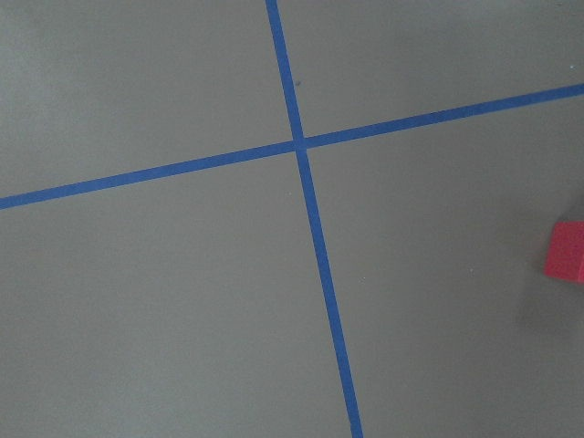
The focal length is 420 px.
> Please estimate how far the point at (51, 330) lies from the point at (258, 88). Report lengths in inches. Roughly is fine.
12 inches.
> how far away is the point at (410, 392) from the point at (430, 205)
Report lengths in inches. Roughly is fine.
7 inches.
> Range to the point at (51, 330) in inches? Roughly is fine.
15 inches.
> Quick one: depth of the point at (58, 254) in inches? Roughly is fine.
15 inches.
